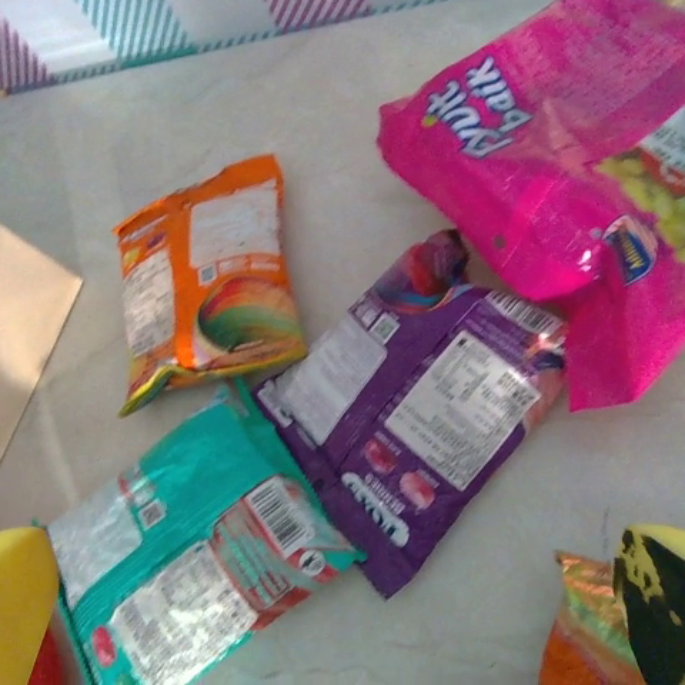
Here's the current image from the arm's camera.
Input: Which lateral direction decreases the gripper's distance from the purple packet at <424, 407>?
Output: right
Input: Which side of the image would the pink packet at <560, 157> move toward on its way to the teal packet at <181, 550>, the left or the right?
Output: left
Input: down or up in the image to bring the gripper closer to the pink packet at <560, 157>?
Output: up
Input: Picture-wise, does getting the teal packet at <181, 550> to the pink packet at <560, 157> require moving it down or up?
Output: up
Input: On screen, relative to the pink packet at <560, 157>, is the purple packet at <424, 407> up or down?
Output: down
